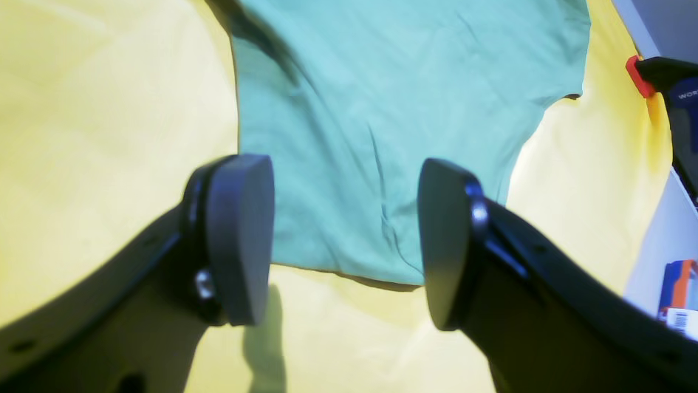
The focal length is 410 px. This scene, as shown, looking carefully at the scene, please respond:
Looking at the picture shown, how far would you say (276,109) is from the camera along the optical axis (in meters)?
0.245

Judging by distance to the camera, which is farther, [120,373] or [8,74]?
[8,74]

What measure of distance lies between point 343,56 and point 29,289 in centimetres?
22.0

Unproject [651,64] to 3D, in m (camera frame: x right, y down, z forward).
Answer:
(0.410, -0.179, 0.554)

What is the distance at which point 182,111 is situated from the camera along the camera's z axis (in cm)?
21.6

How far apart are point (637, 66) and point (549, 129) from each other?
0.849ft

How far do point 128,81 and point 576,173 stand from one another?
0.419 meters

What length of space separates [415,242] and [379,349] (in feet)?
0.247

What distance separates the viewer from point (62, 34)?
0.192m

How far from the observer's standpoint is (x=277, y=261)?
8.94 inches

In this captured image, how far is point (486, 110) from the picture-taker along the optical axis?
1.183ft

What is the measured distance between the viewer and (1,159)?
171 mm

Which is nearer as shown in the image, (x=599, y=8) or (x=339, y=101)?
(x=339, y=101)

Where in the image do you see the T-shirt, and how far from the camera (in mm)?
(398, 56), 311 mm

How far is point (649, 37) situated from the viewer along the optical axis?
2.053 feet

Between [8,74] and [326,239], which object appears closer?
[8,74]

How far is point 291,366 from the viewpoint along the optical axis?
22.3 cm

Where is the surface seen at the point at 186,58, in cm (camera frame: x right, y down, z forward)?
(-9.0, -7.7, 22.3)
